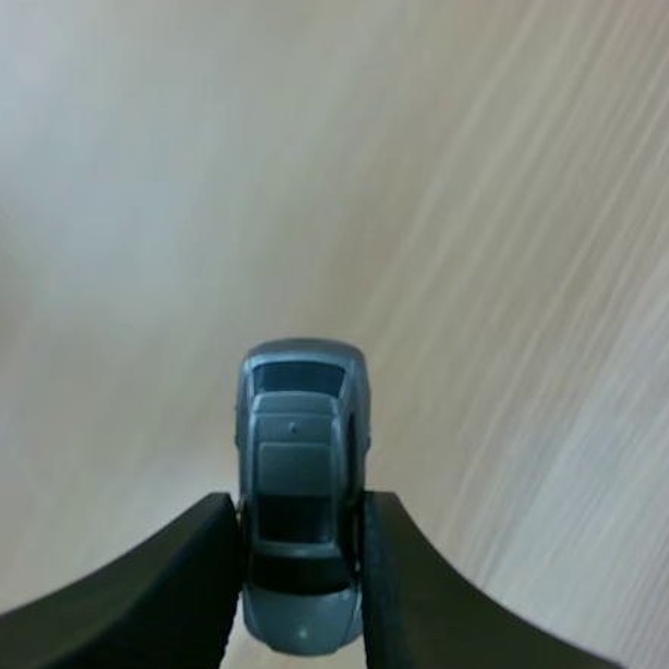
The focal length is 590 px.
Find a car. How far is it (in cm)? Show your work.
Pixel: (304, 387)
Endpoints: (302, 339), (302, 654)
Apparent size = 654 - 339 = 315 px
Real size ≈ 6.1 cm
Distance from the camera = focal length * real size / apparent size = 590 * 6.1 / 315 = 11.4 cm
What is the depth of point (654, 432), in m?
0.193
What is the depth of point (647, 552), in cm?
19.3
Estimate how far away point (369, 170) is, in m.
0.193
